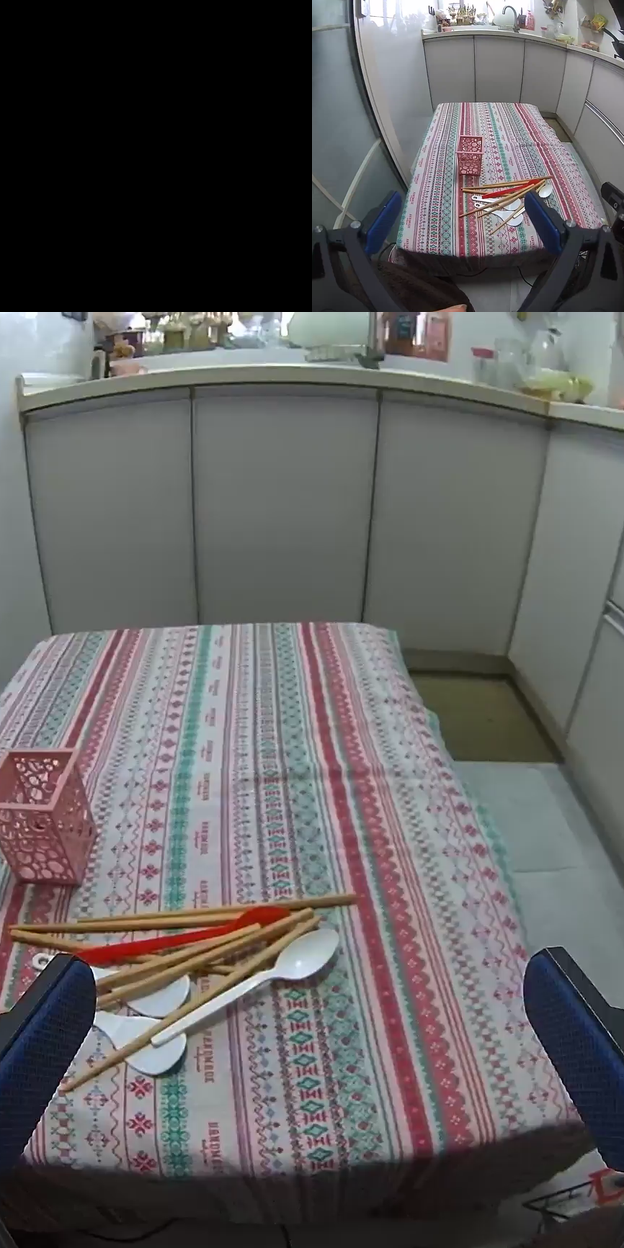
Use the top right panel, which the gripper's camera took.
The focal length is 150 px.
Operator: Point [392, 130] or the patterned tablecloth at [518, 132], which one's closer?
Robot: point [392, 130]
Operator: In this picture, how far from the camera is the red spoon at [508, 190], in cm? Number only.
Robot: 38.7
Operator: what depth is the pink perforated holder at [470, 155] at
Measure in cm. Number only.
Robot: 37.9
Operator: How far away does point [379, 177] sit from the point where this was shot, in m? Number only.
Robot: 0.392
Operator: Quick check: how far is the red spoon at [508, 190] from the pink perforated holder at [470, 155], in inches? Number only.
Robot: 5.5
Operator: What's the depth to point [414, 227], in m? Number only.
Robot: 0.314
